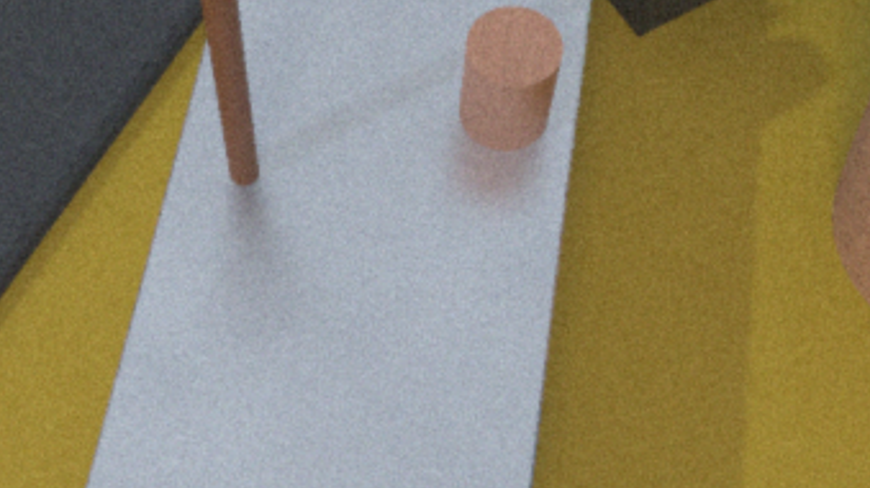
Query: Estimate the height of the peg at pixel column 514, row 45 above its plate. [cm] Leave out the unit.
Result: 2
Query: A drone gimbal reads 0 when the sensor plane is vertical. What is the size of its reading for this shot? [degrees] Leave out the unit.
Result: 63
